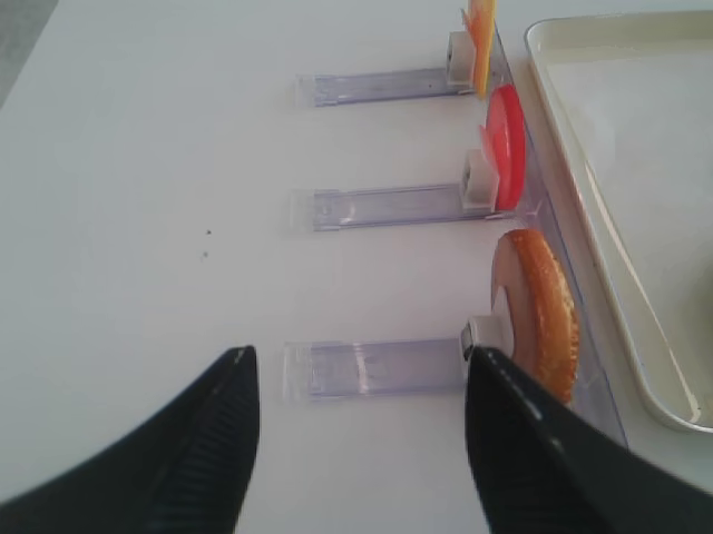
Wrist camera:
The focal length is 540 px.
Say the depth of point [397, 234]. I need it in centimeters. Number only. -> 32.5
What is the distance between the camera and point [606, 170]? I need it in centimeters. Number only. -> 34.4
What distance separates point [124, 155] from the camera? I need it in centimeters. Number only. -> 38.4
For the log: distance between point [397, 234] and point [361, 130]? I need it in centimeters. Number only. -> 9.2
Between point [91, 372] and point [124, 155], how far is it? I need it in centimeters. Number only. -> 16.2
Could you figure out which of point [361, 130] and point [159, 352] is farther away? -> point [361, 130]
